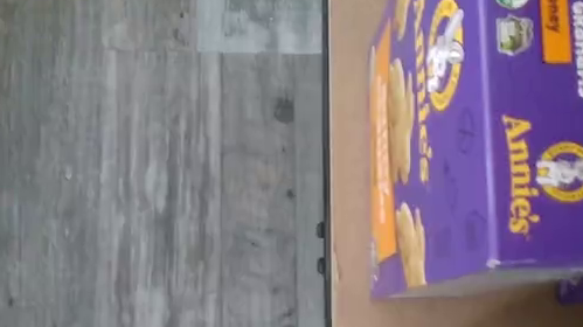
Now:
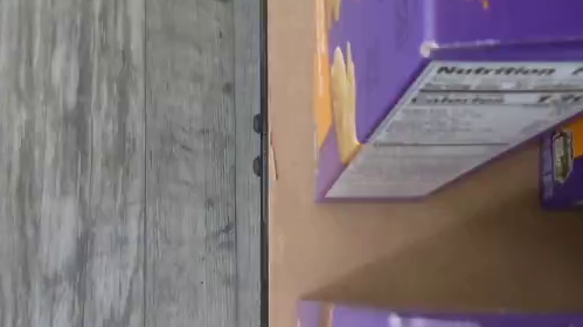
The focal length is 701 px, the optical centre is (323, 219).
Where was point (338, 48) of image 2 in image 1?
[405, 203]
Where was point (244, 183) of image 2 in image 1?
[304, 275]
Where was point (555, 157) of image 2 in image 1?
hidden
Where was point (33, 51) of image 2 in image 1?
[129, 166]
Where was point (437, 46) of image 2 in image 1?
[499, 262]
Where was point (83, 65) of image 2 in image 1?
[170, 177]
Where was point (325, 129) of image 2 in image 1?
[387, 251]
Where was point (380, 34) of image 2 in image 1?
[450, 226]
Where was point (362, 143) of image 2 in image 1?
[430, 283]
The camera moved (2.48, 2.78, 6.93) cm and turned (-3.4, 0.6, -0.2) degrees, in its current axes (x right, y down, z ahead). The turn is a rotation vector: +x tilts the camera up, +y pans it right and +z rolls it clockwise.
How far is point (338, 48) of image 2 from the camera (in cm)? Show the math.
Same point in image 1: (405, 203)
Lens distortion: small
Without the rotation = (405, 203) rotated by (3.4, -0.6, 0.2) degrees = (398, 162)
Parallax in y = 162 - 48 = 114 px
Pixels from centre = 162 - 219 = -57 px
Depth = (focal length * move down - pixels from centre * move ahead) / parallax = (701 * 2.78 - (-57) * 6.93) / 114 = (1948.78 - (-395.01)) / 114 = 2343.79 / 114 = 20.6 cm
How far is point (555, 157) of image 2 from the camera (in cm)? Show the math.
Same point in image 1: hidden, so can't triangulate
Estimated depth ~ 29.8 cm
